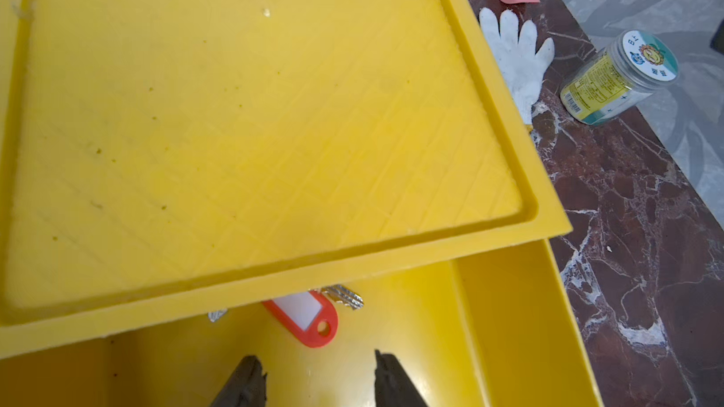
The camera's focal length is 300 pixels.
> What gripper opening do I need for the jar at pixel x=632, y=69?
78 mm
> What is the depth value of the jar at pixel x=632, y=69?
364 mm
